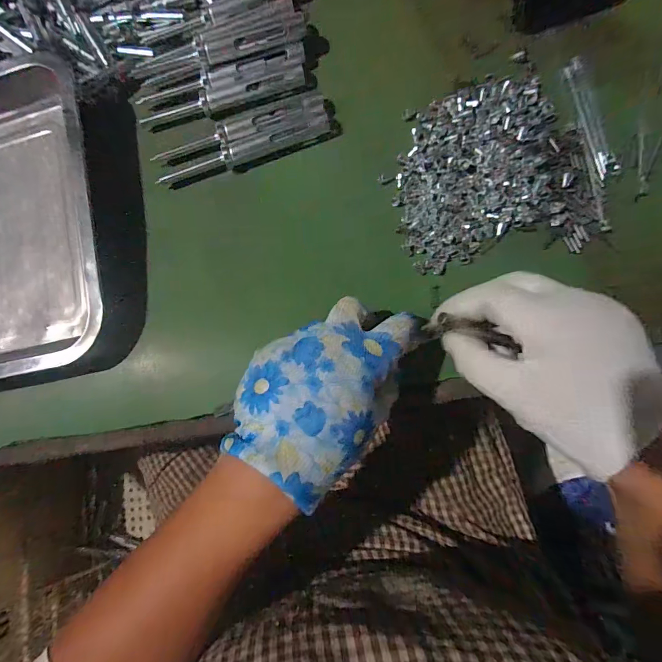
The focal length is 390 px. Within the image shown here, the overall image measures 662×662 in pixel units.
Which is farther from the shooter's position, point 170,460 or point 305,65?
point 170,460

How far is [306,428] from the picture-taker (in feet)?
0.692

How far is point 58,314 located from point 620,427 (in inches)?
15.23

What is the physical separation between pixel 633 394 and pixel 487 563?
22.0 cm

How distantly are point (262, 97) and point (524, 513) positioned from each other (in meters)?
0.452

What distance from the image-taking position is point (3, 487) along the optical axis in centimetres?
63.0

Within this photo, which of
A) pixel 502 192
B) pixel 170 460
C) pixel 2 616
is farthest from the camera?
pixel 2 616

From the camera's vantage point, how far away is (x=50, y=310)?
30.6 cm

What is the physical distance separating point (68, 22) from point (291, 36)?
0.197 meters

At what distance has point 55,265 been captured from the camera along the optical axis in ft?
1.027

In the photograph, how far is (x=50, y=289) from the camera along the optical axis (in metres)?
0.310

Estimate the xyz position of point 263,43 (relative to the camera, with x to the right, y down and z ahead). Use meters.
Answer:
(-0.057, -0.231, 0.308)

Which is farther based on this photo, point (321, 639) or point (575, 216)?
point (575, 216)

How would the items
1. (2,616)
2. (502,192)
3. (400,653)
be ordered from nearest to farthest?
(400,653), (502,192), (2,616)

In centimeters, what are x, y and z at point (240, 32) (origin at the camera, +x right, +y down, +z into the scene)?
(-7.5, -23.9, 30.5)

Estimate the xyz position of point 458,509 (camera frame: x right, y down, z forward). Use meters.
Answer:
(0.113, 0.166, 0.382)

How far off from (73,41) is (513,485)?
580mm

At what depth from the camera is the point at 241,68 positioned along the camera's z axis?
31.3 cm

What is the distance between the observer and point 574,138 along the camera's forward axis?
1.017 ft

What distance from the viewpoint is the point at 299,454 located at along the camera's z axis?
20.8 cm

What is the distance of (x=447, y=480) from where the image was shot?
1.278ft

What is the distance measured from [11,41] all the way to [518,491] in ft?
2.023
